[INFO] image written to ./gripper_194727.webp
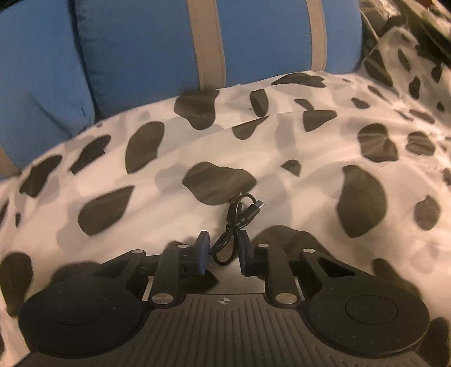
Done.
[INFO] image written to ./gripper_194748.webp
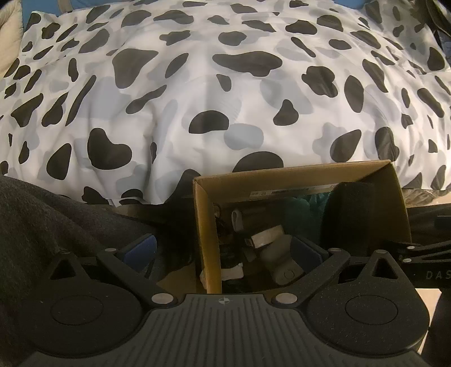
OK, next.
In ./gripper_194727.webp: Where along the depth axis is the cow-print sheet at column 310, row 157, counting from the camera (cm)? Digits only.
21.5
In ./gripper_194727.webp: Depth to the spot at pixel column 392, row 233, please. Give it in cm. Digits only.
14.8
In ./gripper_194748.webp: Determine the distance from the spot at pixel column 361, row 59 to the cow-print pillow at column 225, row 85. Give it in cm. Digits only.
30.3
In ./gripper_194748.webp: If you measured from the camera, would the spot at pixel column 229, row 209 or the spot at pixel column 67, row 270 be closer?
spot at pixel column 67, row 270
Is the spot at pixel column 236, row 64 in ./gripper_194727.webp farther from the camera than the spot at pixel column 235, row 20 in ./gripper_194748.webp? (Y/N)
N.
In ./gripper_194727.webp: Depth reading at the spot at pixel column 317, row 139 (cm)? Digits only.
22.5
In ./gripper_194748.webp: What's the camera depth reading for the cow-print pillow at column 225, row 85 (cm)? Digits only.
25.5
